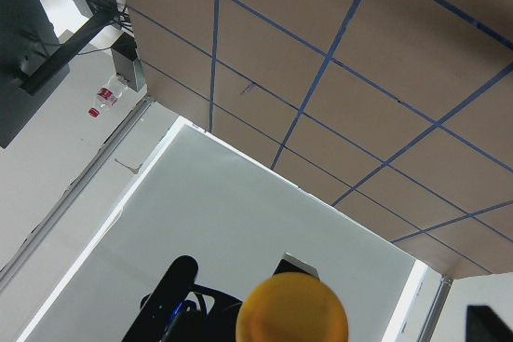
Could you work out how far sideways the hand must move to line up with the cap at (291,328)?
Left by 0.015 meters
